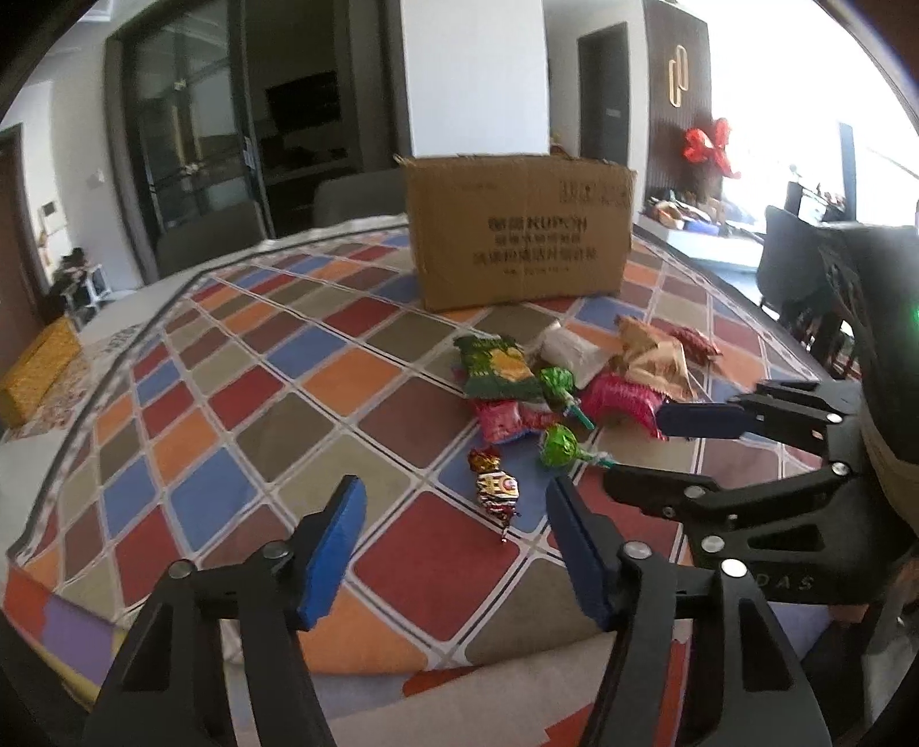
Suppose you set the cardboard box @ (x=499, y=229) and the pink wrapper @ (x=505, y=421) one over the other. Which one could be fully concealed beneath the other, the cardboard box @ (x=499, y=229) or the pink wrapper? The pink wrapper.
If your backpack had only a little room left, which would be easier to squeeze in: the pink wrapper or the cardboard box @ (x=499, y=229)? The pink wrapper.
